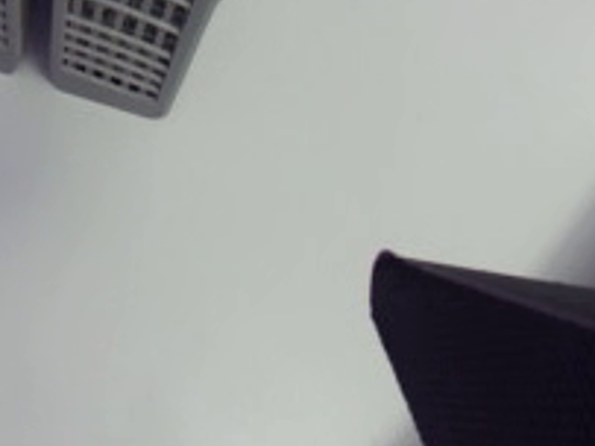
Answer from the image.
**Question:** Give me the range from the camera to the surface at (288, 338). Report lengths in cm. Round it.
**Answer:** Approximately 25cm

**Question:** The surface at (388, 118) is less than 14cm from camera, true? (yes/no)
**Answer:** No

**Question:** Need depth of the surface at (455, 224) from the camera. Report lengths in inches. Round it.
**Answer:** Approximately 12in

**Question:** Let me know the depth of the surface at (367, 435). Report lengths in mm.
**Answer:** Approximately 252mm

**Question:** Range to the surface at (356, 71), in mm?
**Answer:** Approximately 299mm

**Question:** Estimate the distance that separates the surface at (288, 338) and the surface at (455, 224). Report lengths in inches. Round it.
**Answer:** Approximately 4in

